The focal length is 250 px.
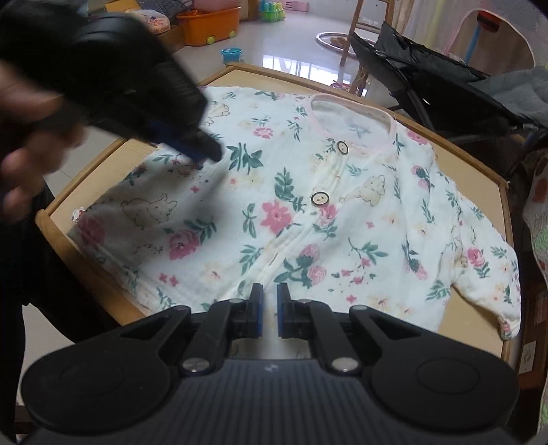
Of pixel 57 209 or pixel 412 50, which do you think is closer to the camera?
pixel 57 209

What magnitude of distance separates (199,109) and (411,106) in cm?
69.1

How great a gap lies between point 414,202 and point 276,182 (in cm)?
13.4

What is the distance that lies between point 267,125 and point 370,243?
162mm

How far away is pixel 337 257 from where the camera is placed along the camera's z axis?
0.583 feet

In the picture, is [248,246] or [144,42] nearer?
[144,42]

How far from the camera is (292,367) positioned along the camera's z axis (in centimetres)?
5.4

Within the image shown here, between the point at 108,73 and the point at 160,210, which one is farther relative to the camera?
the point at 160,210

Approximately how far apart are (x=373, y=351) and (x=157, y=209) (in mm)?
186

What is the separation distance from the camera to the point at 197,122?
4.99 inches

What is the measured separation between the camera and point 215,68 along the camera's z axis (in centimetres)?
134.1

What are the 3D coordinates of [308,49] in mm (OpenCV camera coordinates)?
(299, -1431, 1635)

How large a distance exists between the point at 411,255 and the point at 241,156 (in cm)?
17.1

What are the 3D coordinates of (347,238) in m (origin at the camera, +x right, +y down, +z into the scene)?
(0.057, 0.006, 0.184)

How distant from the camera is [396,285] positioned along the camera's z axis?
0.540ft

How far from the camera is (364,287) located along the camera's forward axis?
0.540ft

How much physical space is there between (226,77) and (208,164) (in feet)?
0.722

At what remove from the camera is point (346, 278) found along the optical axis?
0.169 meters

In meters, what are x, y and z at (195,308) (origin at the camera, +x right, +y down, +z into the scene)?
(-0.049, 0.051, 0.154)

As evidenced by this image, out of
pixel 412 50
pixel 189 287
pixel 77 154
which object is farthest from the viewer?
pixel 77 154

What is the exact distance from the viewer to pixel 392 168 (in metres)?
0.225

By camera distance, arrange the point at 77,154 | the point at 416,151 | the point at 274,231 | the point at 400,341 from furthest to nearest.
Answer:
the point at 77,154 > the point at 416,151 > the point at 274,231 > the point at 400,341

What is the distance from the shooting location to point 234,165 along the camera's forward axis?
22.1 cm
